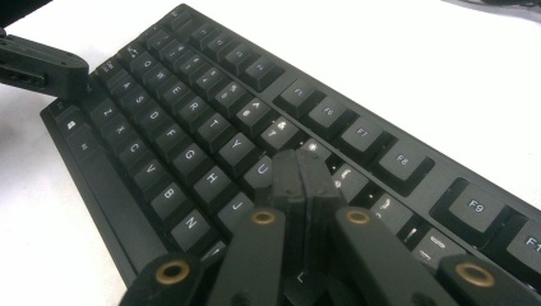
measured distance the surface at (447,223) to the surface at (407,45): 0.116 m
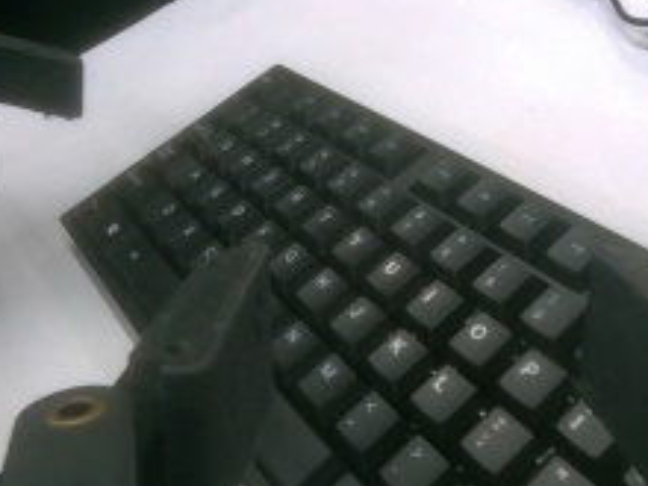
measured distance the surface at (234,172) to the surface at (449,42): 0.138 m
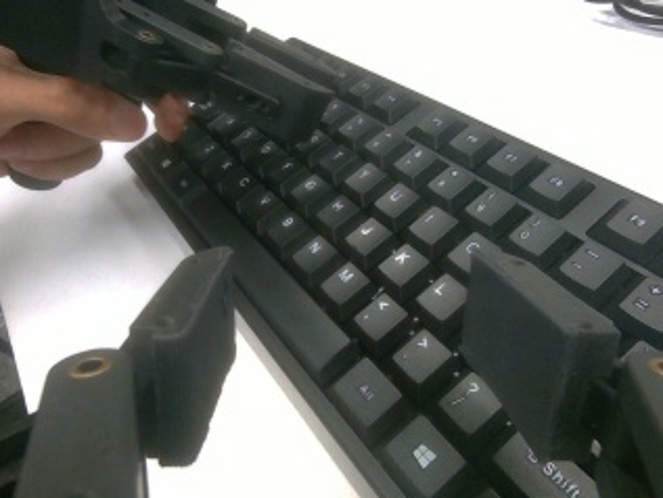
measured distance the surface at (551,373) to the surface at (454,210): 0.106 m
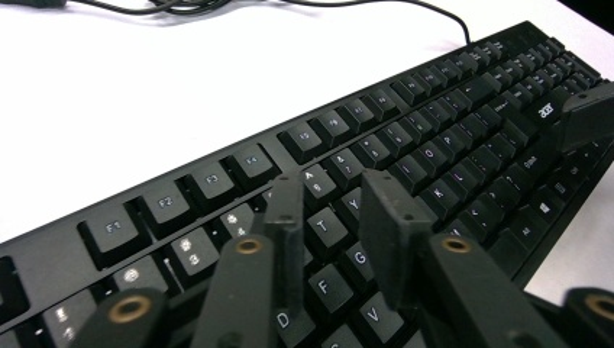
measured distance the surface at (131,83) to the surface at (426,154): 0.163 m
